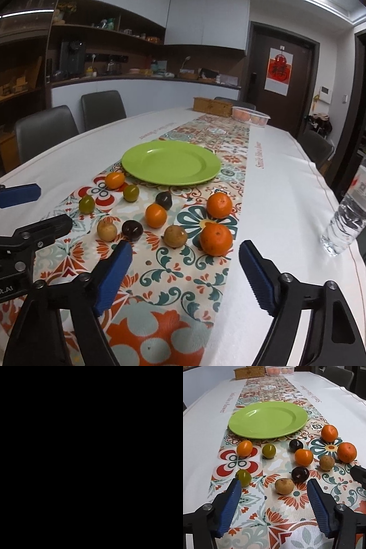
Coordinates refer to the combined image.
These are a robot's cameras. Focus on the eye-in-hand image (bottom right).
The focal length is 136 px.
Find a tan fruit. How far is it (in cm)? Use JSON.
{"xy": [283, 486], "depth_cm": 18.7}
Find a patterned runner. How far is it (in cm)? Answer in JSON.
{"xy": [251, 519], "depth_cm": 17.0}
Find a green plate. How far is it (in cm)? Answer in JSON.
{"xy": [268, 418], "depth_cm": 38.7}
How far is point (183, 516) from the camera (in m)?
0.06
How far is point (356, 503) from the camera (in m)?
0.17
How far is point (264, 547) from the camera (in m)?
0.14
